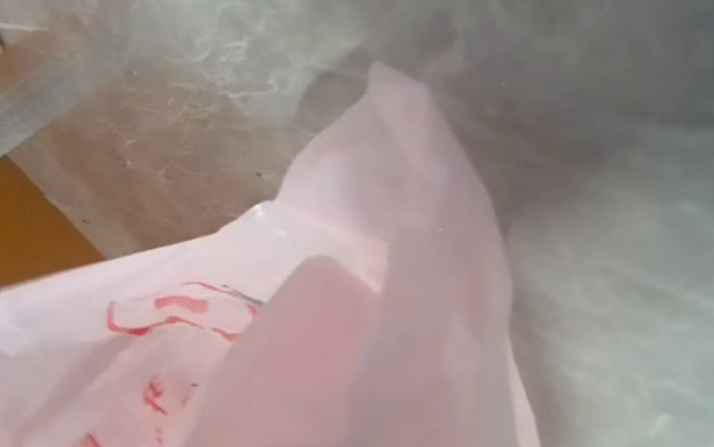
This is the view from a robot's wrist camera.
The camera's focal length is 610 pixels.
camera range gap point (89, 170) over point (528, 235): 27.3 cm
